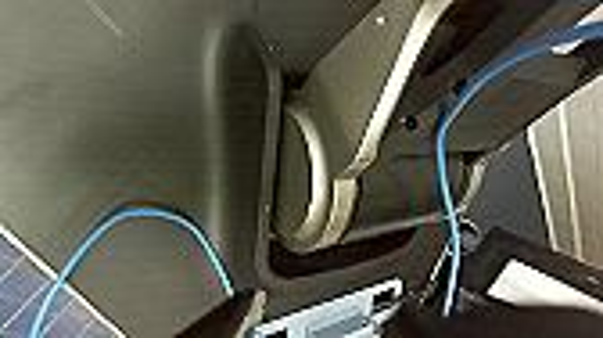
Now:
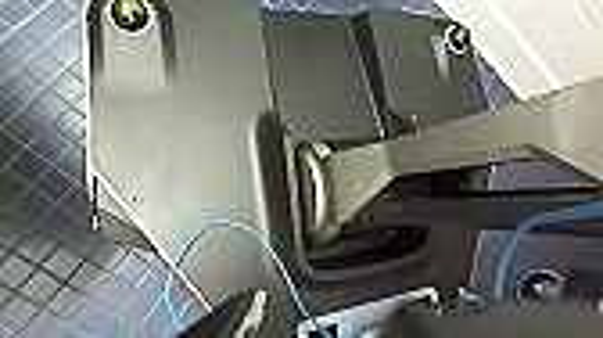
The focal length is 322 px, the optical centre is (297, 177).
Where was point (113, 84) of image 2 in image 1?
out of view
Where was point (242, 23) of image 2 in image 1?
out of view
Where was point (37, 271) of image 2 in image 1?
out of view
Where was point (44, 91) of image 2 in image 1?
out of view
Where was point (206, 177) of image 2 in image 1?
[120, 132]
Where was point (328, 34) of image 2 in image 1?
out of view
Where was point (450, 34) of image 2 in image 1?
out of view
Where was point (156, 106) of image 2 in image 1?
out of view
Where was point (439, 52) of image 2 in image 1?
out of view
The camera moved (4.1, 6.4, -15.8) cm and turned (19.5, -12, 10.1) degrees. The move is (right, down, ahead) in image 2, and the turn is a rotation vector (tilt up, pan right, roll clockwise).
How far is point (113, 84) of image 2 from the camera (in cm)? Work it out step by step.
Match in image 1: out of view, so can't triangulate
Depth: about 38.1 cm
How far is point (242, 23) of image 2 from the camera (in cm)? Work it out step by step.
Match in image 1: out of view, so can't triangulate
Depth: about 45.7 cm
